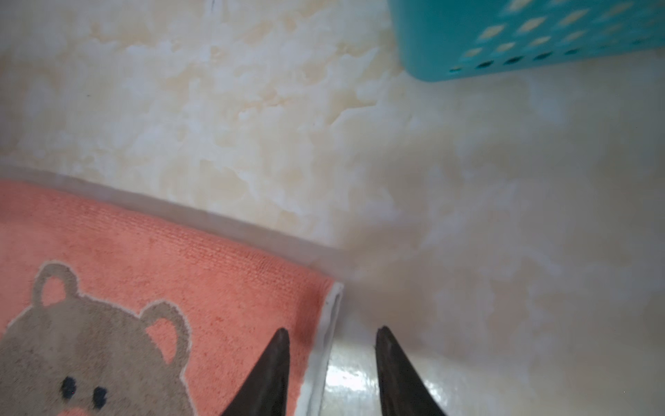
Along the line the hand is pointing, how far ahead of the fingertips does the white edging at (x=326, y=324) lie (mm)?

11

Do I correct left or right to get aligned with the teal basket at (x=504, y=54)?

right

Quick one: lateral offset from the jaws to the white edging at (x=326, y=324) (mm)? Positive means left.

1

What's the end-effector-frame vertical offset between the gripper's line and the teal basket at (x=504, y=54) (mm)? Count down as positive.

-97

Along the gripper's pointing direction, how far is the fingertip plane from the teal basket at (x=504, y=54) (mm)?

42

